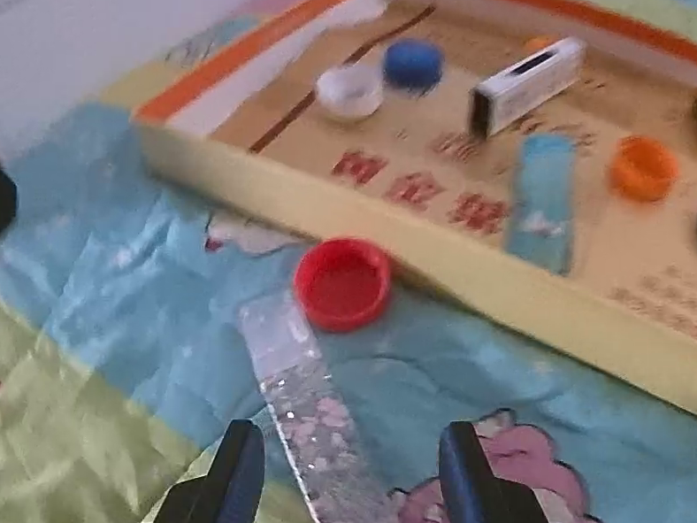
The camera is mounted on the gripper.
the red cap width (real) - 3.2 cm.
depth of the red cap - 18.2 cm.
